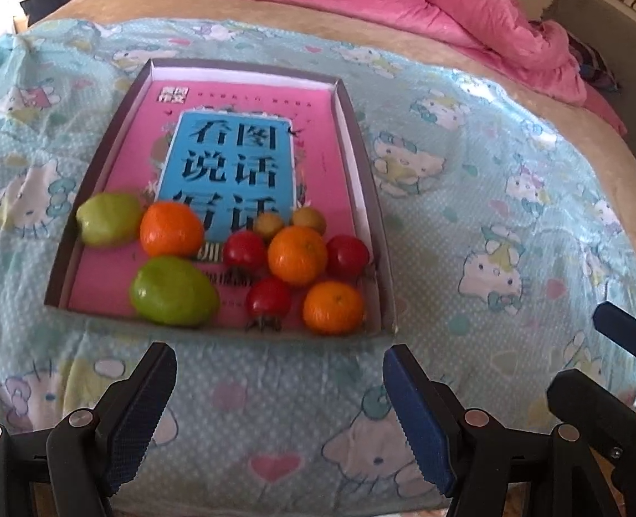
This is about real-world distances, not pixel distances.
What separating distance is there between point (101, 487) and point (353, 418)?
0.593 feet

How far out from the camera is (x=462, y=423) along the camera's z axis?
0.241ft

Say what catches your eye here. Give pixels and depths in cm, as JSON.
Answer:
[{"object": "light blue cartoon-cat sheet", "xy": [485, 223], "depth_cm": 34.9}, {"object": "shallow grey tray", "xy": [359, 173], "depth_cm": 29.4}]

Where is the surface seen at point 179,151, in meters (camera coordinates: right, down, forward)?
(-0.122, -0.096, 0.276)

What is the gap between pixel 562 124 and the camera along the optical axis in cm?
67.2

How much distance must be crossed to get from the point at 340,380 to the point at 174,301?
11.9cm

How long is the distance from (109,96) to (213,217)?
205 millimetres

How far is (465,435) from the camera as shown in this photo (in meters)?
0.070

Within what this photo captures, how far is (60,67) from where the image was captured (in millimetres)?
306

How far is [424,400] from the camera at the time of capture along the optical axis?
0.278ft

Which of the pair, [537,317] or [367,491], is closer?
[367,491]

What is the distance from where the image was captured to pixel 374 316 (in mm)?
231

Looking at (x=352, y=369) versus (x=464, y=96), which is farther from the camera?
(x=464, y=96)

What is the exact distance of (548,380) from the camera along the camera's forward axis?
0.829ft

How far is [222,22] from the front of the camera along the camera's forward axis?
17.34 inches

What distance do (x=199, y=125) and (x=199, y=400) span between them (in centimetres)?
24.9

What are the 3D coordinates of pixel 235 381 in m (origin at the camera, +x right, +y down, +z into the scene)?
(-0.050, 0.077, 0.200)

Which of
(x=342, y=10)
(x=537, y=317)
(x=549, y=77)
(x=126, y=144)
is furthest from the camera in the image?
(x=549, y=77)
